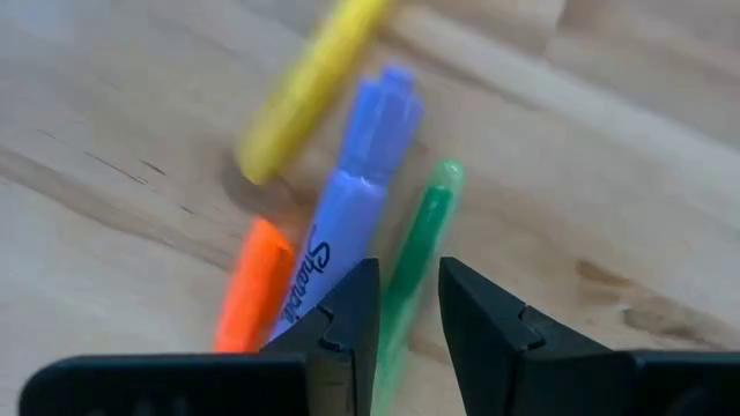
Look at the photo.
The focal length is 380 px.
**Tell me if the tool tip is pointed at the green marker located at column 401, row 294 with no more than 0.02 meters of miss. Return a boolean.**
True

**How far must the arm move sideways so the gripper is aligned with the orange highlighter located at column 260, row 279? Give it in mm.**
Left: 45 millimeters

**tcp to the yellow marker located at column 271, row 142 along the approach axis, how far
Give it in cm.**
~1.1 centimeters

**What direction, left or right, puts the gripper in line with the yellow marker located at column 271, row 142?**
Left

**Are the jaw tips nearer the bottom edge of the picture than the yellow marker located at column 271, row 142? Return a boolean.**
True

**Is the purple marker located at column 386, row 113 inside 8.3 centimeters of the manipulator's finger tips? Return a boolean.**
True

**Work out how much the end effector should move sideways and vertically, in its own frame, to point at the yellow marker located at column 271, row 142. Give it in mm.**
Left: 41 millimeters, up: 36 millimeters

